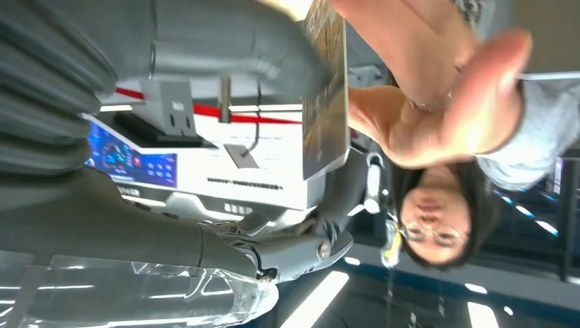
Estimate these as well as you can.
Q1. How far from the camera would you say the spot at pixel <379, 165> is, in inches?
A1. Roughly 77.6 in.

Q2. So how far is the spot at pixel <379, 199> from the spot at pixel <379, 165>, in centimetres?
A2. Roughly 24.9 cm.

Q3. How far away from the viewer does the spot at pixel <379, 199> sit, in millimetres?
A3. Roughly 2034 mm.

